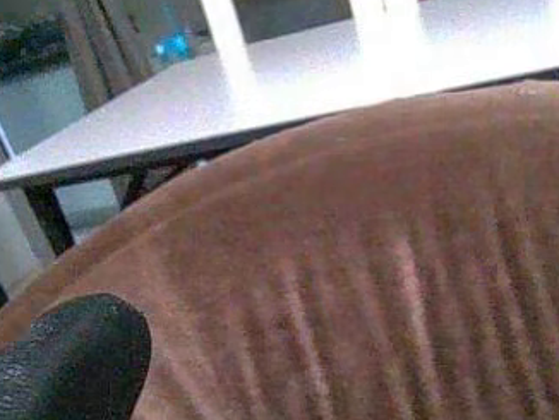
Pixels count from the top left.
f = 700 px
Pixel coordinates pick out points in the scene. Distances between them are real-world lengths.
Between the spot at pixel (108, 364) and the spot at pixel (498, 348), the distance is 20.6 inches.
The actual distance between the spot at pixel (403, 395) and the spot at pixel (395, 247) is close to 5.0 inches.
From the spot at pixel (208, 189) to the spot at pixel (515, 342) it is 12.0 inches.
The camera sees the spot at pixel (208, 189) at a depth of 26.0 inches.
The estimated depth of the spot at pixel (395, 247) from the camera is 23.3 inches.
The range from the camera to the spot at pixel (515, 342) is 21.8 inches.
